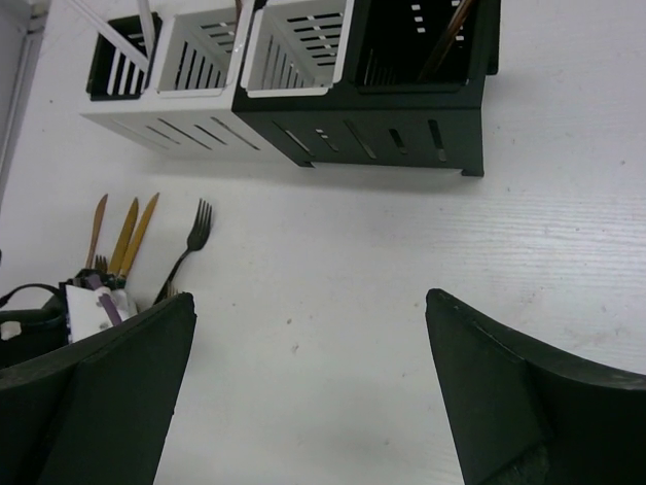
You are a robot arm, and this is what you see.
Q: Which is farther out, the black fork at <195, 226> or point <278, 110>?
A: the black fork at <195, 226>
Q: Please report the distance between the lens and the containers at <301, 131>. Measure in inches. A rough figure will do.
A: about 13 inches
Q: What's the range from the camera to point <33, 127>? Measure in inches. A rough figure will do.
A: about 25 inches
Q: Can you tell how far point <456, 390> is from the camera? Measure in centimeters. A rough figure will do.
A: about 11 centimeters
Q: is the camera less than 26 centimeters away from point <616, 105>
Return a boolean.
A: false
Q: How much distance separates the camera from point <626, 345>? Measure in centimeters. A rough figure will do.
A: about 30 centimeters
